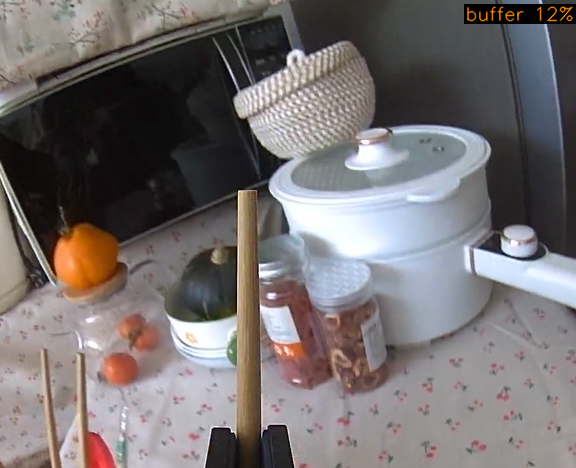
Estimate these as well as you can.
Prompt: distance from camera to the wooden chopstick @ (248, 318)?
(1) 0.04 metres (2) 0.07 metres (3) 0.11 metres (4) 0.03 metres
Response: (3) 0.11 metres

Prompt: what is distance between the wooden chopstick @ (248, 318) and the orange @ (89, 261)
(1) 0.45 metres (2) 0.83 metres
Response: (1) 0.45 metres

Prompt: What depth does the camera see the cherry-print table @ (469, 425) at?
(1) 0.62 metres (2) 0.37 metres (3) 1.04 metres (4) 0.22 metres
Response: (2) 0.37 metres

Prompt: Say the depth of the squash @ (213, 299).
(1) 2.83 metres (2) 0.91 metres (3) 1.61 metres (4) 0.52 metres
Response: (4) 0.52 metres

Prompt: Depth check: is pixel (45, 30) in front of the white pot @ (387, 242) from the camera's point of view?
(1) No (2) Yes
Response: (1) No

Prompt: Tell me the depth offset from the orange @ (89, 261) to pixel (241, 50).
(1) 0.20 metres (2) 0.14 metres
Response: (2) 0.14 metres

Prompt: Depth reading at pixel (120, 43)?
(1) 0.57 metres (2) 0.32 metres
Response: (1) 0.57 metres

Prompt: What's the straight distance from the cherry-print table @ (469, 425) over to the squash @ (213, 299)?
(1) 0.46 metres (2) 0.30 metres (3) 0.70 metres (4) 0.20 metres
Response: (2) 0.30 metres

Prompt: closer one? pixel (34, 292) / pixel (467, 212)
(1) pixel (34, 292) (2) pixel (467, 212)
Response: (2) pixel (467, 212)

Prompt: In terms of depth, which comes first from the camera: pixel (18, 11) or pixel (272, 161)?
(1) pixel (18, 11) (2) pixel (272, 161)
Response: (1) pixel (18, 11)

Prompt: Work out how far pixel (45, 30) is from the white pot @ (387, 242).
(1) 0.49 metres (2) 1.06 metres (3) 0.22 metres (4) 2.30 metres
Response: (1) 0.49 metres

